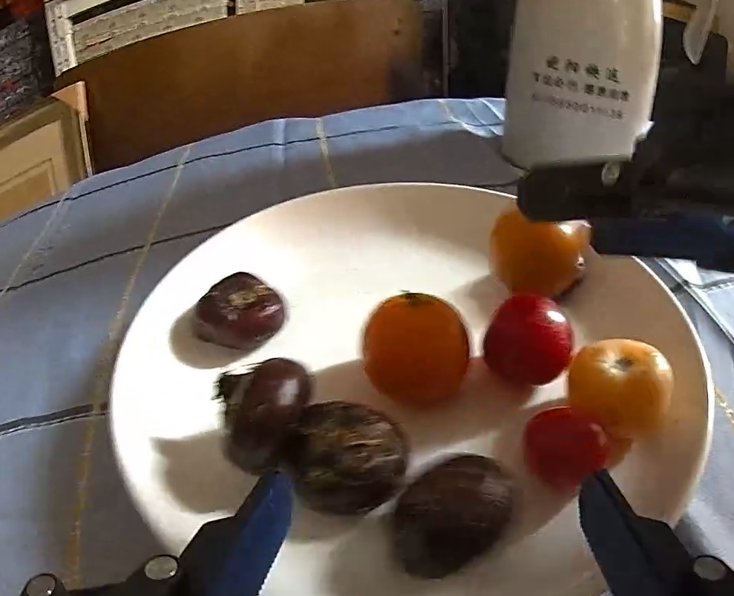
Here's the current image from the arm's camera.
Q1. Tell which is farther away: the surface at (592, 441) or the surface at (432, 76).
A1. The surface at (432, 76)

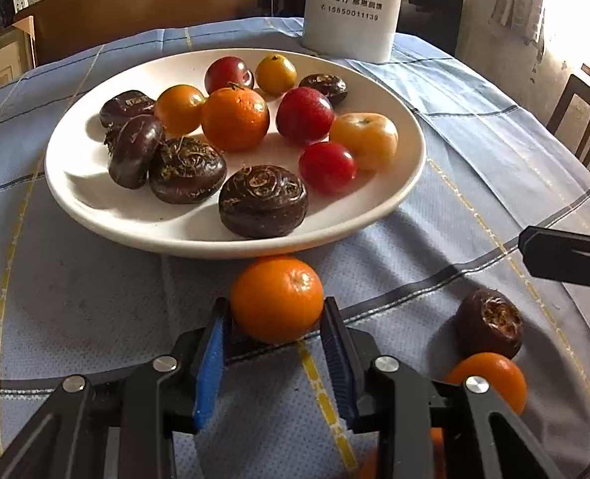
Q2. Tell which is farther away: the surface at (334, 141) or the surface at (317, 418).
A2. The surface at (334, 141)

